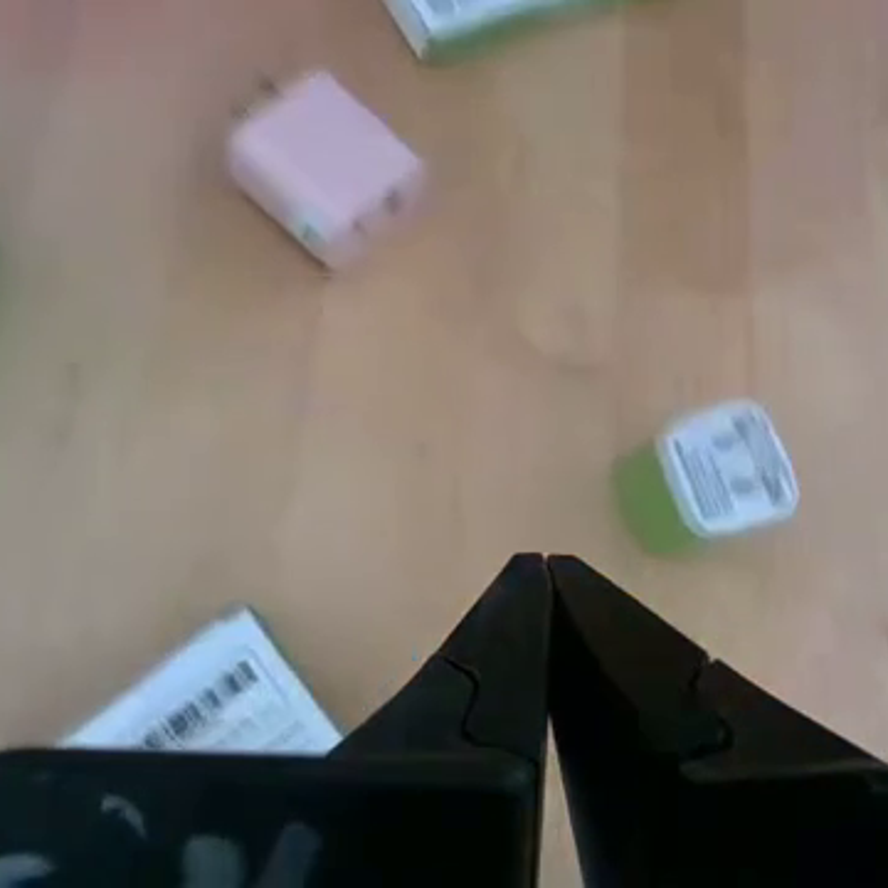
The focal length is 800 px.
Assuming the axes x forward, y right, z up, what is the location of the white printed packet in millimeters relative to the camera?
(188, -57, -60)
